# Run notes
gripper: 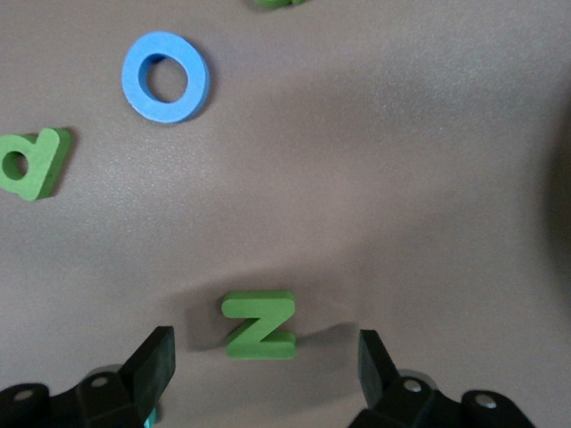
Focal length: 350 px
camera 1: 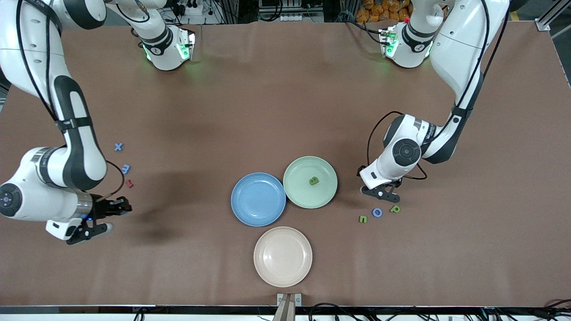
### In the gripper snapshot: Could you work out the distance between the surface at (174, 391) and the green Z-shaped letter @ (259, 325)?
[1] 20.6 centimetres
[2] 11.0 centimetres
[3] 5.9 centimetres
3

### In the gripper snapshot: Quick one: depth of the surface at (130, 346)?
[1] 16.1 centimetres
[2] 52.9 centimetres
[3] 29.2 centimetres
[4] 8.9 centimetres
1

